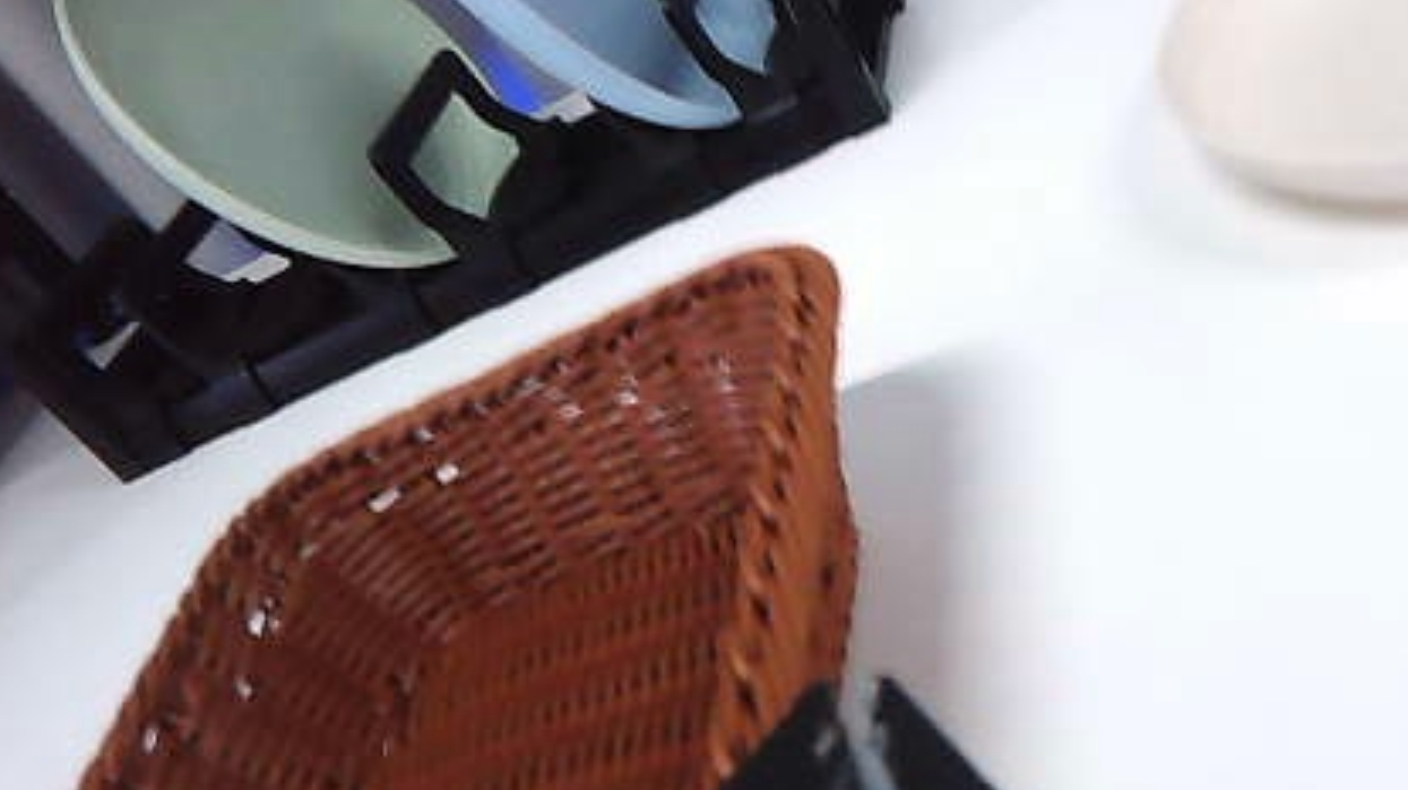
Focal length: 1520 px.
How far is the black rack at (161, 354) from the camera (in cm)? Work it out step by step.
Real size ~ 10.2 cm
Opposite edges: (410, 85), (525, 288)
Size in the image = sqrt((525 - 410)**2 + (288 - 85)**2) = 233 px
Distance = focal length * real size / size in the image = 1520 * 10.2 / 233 = 66.5 cm
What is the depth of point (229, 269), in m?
0.808
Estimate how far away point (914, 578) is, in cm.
36.2
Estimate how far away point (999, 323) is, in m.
0.429
